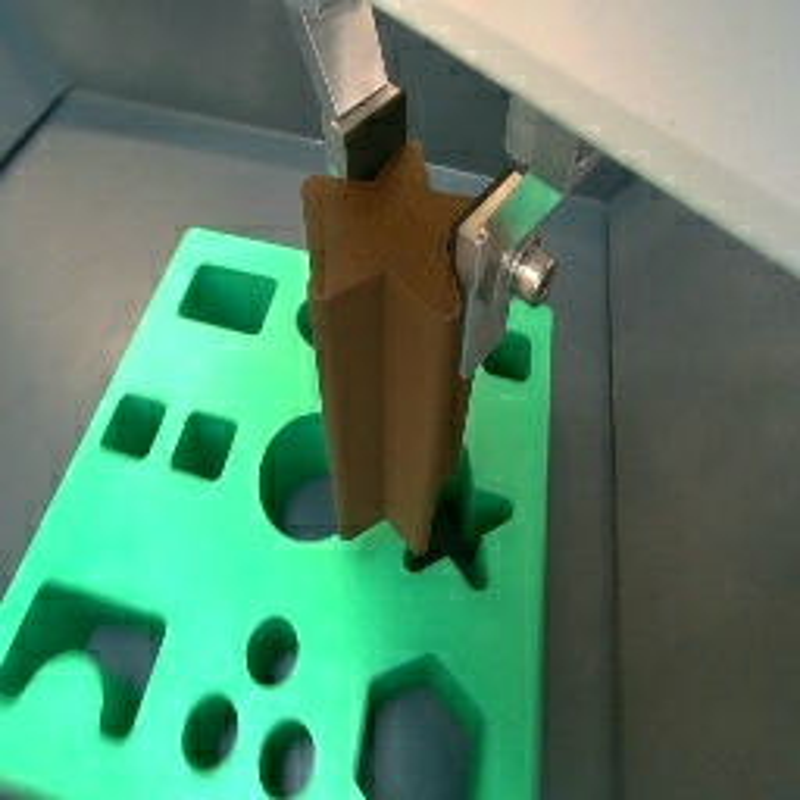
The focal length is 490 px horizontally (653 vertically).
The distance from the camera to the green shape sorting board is 0.22 m.
